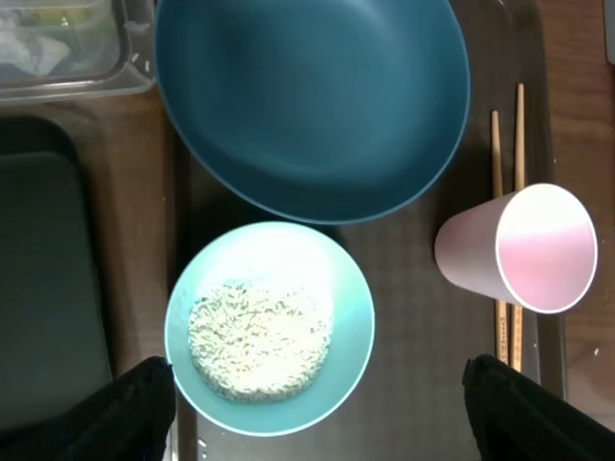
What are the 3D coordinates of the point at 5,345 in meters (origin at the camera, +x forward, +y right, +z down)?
(0.240, -0.173, 0.066)

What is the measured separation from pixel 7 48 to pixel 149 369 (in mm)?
225

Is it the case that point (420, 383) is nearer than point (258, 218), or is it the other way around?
point (258, 218)

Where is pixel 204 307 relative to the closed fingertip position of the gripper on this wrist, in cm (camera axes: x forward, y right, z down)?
(16.5, -6.5, 1.4)

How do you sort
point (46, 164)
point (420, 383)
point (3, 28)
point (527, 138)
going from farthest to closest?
1. point (527, 138)
2. point (420, 383)
3. point (46, 164)
4. point (3, 28)

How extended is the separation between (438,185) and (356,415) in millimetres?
182

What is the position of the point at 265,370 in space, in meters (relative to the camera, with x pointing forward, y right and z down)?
(0.262, -0.026, 0.088)

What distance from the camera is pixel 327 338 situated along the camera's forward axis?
0.908ft

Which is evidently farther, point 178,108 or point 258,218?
point 258,218

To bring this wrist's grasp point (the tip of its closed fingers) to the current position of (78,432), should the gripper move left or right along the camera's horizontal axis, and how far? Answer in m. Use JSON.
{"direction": "left", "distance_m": 0.036}

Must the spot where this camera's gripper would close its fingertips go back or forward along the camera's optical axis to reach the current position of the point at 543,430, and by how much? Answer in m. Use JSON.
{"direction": "back", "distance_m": 0.028}

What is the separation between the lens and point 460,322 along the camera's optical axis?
1.046 feet

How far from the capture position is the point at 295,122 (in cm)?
29.3

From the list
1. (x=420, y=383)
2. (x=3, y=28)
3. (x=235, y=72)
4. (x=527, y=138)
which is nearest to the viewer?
(x=3, y=28)

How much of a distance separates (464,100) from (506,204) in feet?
0.264

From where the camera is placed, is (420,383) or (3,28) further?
(420,383)

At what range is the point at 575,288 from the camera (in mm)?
247

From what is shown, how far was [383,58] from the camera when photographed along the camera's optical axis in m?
0.310

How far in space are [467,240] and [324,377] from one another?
5.02 inches

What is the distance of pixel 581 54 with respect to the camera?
1.221ft

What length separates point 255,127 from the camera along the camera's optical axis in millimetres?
285

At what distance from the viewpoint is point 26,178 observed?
0.248 meters

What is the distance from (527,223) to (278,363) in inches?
7.48

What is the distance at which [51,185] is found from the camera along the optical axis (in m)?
0.251

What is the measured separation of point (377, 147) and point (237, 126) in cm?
10.1

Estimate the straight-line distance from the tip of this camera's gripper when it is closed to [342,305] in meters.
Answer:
0.177

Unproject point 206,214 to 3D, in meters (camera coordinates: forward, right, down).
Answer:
(0.275, -0.066, -0.010)
